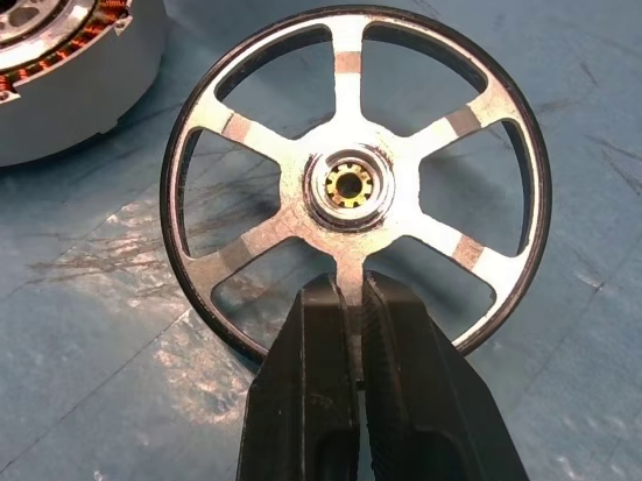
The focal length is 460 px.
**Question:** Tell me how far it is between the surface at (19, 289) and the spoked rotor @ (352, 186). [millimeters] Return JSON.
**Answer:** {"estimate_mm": 93}

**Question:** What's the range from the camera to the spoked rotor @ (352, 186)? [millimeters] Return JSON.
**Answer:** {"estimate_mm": 100}

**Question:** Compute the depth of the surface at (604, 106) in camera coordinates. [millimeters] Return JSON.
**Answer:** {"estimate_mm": 153}

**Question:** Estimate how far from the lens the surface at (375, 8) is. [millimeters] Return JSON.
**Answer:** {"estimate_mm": 102}

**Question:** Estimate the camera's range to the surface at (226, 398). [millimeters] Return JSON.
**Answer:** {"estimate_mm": 110}

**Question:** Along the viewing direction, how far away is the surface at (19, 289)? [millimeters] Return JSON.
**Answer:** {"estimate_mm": 119}

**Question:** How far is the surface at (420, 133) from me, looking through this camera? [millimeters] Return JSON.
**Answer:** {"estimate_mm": 99}

